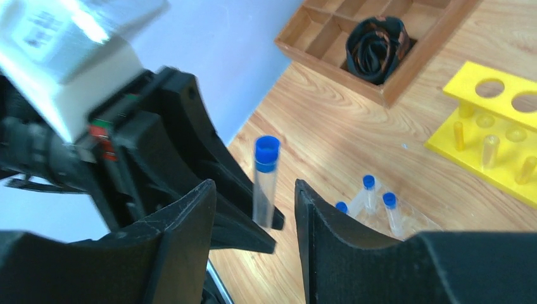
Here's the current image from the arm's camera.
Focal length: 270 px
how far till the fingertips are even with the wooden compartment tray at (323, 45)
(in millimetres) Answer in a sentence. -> Along the tool axis, the wooden compartment tray at (323, 45) sits beyond the tool tip by 385 mm.
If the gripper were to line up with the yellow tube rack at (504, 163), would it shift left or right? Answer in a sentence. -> To line up with the yellow tube rack at (504, 163), the gripper must shift right.
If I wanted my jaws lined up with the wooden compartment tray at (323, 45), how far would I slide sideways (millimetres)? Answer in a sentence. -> To be in line with the wooden compartment tray at (323, 45), the fingertips should slide 109 mm to the right.
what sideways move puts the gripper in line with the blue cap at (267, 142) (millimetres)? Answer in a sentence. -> The TCP must translate sideways to align with the blue cap at (267, 142), by 7 mm to the right.
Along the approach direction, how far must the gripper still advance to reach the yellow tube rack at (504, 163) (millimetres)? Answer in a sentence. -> The remaining forward travel before the fingers are even with the yellow tube rack at (504, 163) is 100 mm.
